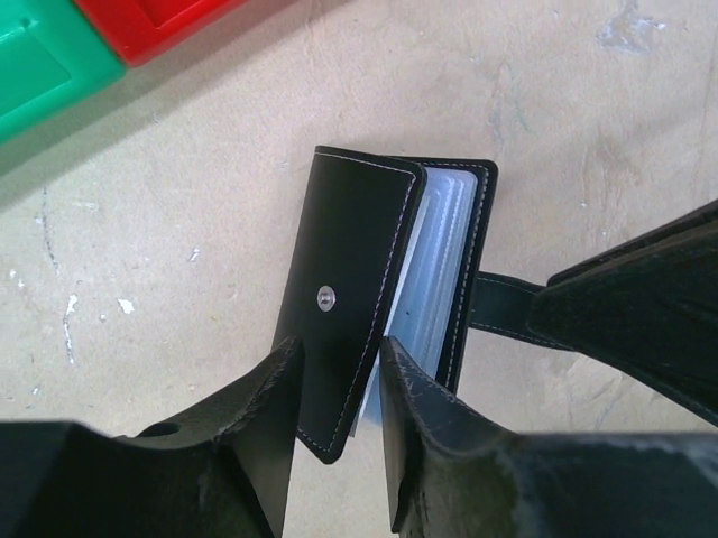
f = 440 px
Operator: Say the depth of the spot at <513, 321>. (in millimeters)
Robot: 150 mm.
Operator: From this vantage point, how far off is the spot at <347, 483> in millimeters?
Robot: 222 mm.
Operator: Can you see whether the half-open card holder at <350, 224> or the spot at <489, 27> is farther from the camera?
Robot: The spot at <489, 27>.
